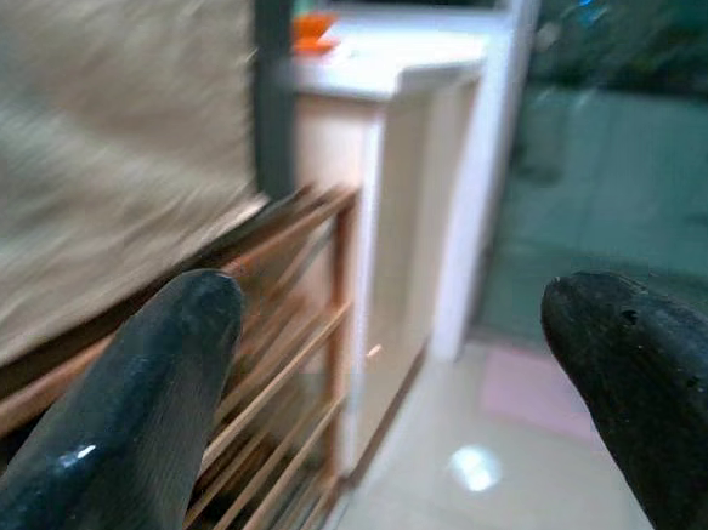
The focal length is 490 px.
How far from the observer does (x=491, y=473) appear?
3.302ft

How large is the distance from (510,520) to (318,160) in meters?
0.744

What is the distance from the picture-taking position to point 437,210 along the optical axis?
104.6 centimetres

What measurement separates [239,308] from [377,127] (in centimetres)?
58.0

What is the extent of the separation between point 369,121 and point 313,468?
0.618 m

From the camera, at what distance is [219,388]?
92mm

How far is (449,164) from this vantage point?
3.426ft

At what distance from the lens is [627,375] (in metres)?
0.076

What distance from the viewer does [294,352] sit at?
2.285ft

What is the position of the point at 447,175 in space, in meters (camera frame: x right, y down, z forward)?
(0.199, -0.193, 1.048)

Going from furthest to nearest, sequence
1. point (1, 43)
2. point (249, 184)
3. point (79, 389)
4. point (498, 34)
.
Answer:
point (498, 34)
point (249, 184)
point (1, 43)
point (79, 389)

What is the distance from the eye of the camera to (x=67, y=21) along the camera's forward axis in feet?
0.838

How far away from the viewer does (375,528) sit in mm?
892

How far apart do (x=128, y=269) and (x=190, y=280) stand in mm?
272

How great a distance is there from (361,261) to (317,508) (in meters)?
0.479

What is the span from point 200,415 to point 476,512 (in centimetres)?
98.8

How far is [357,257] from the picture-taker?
29.07 inches

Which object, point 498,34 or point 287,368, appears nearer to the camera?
point 287,368

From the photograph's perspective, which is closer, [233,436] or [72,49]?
[72,49]

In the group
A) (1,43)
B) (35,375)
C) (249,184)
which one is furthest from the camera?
(249,184)

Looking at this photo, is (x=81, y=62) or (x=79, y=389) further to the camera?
(x=81, y=62)

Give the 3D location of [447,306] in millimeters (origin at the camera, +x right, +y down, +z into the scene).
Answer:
(243, 109, 1288)

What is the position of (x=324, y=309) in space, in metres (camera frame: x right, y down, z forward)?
(-0.045, 0.068, 0.738)
